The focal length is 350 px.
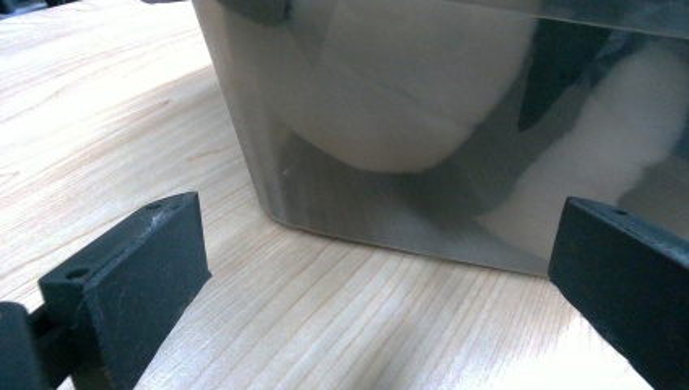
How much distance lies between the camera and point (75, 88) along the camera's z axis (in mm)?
241

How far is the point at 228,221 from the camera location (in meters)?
0.179

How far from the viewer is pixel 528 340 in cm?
14.9

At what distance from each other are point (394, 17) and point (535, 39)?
0.109 ft

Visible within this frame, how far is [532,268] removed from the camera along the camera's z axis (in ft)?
0.516

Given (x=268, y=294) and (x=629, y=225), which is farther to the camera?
(x=268, y=294)

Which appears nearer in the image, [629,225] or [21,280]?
[629,225]

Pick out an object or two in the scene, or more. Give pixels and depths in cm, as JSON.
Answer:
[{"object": "table", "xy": [106, 104], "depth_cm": 23.1}, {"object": "box", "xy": [421, 122], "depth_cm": 10.1}]

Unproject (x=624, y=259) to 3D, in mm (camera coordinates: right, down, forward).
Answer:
(57, 13, 71)

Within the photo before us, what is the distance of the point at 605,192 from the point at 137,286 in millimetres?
122

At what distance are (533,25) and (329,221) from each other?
0.112 metres

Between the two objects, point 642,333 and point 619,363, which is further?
point 619,363

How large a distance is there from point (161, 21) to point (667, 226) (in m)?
0.370

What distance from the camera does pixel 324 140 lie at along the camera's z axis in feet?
0.388

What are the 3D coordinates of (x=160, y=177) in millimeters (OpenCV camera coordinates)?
(-102, -10, 194)

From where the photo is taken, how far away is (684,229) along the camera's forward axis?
0.104 meters

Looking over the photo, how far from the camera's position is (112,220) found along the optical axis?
17.4 centimetres

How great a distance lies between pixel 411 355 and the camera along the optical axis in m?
0.143
